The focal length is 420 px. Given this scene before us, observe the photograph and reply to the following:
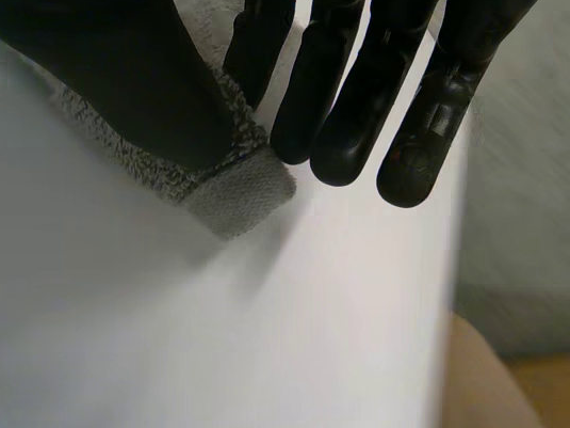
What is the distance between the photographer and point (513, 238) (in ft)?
2.467

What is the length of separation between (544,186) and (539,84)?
0.168 metres

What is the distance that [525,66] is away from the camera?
1.927 ft

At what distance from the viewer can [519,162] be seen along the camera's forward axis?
2.192 feet

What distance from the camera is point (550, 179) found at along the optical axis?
2.175 feet

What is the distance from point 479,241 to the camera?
2.571 ft

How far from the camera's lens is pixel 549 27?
55.0cm

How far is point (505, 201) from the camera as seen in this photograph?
71.5 centimetres

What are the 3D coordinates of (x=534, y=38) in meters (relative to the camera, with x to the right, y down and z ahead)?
(0.340, -0.239, 0.565)

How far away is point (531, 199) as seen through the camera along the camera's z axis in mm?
695

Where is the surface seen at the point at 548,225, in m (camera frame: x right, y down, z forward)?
(0.441, 0.019, 0.709)

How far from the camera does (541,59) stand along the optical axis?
0.575 m

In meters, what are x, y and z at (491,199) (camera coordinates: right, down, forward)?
(0.354, -0.026, 0.724)
